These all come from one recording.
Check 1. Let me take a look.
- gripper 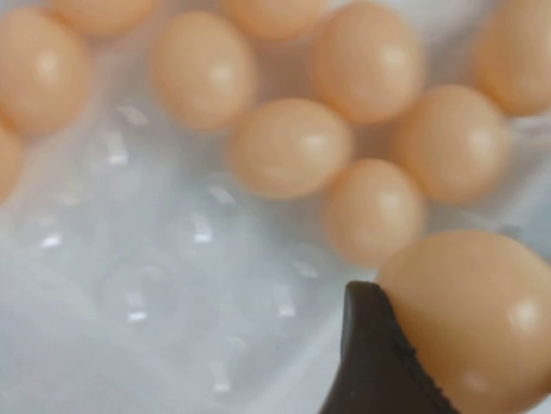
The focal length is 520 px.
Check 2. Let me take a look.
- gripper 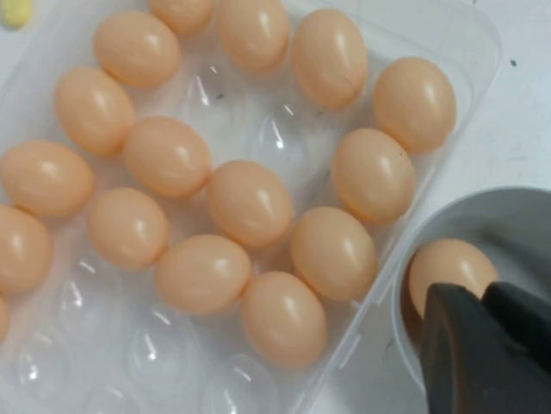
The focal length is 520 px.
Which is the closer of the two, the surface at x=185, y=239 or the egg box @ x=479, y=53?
The surface at x=185, y=239.
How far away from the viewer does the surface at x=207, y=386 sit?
0.299 m.
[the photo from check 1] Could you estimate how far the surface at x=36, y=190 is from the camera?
0.256 m.
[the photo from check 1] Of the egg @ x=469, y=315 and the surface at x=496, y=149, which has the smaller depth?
The egg @ x=469, y=315.
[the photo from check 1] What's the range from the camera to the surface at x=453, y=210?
0.241 m.
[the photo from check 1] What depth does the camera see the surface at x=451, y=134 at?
0.214 m.
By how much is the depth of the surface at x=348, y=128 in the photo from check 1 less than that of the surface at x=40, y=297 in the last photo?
0.081 m.
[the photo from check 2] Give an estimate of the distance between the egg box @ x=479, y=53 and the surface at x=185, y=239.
0.216 m.
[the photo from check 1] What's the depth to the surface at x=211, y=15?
0.222 m.
